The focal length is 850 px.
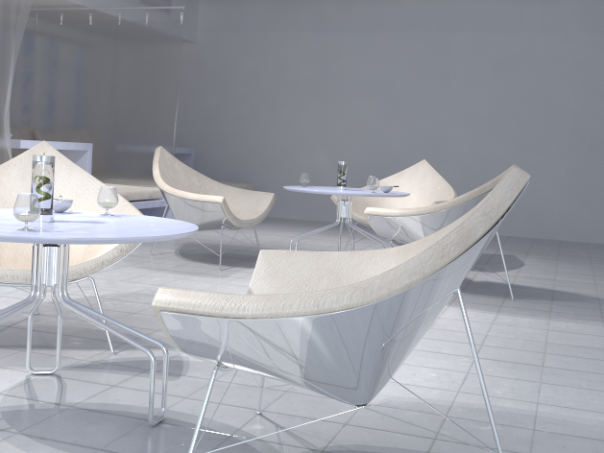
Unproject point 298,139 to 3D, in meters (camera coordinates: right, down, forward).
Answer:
(-0.04, -0.99, 9.68)

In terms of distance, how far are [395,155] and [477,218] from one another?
7578 millimetres

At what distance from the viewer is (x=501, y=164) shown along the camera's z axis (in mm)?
9036

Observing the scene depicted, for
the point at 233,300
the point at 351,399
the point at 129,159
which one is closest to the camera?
the point at 233,300

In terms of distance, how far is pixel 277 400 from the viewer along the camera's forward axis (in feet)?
8.70

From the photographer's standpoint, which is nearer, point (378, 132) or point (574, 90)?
point (574, 90)

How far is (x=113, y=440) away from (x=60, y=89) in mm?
5974

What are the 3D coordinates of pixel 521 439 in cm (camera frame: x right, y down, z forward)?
(61, 59, 245)

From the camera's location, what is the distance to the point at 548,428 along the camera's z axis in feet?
8.41

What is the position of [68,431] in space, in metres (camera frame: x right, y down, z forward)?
(-0.62, 0.54, 2.25)

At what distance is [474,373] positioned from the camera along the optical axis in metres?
3.15

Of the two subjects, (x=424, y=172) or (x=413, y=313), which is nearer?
(x=413, y=313)

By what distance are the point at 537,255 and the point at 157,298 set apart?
5.97m

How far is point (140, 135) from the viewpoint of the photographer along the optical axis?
744cm

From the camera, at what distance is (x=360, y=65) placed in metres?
9.40

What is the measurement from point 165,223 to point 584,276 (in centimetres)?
428

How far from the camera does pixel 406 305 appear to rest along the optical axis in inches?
68.9

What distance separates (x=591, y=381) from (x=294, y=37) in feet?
23.3

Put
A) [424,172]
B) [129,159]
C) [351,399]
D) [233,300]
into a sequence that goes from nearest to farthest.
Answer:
[233,300] < [351,399] < [424,172] < [129,159]

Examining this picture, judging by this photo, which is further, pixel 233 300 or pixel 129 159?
pixel 129 159

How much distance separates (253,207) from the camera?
5891 mm

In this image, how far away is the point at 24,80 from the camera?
25.4 ft

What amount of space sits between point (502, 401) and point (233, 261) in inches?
126
